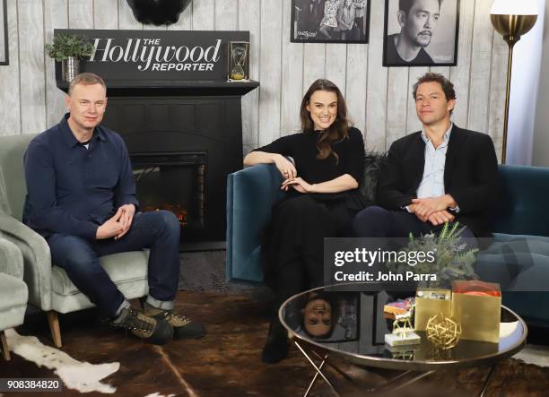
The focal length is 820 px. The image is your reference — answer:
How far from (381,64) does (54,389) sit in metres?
3.07

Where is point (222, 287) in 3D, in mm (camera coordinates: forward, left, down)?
(4211, 268, 454)

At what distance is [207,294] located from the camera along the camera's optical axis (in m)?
4.08

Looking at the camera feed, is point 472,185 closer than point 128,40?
Yes

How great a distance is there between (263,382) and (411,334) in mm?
743

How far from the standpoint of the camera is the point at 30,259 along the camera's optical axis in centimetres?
326

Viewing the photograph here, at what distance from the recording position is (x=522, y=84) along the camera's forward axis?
5.46 m

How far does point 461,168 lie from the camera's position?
3.72 metres

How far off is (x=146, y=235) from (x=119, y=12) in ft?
5.65

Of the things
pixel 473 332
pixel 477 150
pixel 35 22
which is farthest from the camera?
pixel 35 22

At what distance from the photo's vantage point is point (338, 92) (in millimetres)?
3766

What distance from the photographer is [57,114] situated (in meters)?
4.68

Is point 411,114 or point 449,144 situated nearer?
point 449,144

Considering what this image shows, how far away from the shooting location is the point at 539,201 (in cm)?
379

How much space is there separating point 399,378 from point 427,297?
559 mm

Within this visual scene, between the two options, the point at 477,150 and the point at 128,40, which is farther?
the point at 128,40

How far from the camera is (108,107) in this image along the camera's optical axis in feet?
15.1

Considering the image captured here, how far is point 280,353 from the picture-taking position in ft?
10.5

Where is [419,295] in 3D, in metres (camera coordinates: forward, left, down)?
(2.53, -0.45, 0.30)

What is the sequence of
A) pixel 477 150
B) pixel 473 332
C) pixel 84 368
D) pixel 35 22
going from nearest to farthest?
pixel 473 332, pixel 84 368, pixel 477 150, pixel 35 22

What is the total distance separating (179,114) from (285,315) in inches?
92.1

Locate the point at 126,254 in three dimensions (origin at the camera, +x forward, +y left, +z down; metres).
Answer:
(3.46, 0.62, 0.23)

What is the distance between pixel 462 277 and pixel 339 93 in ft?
4.40
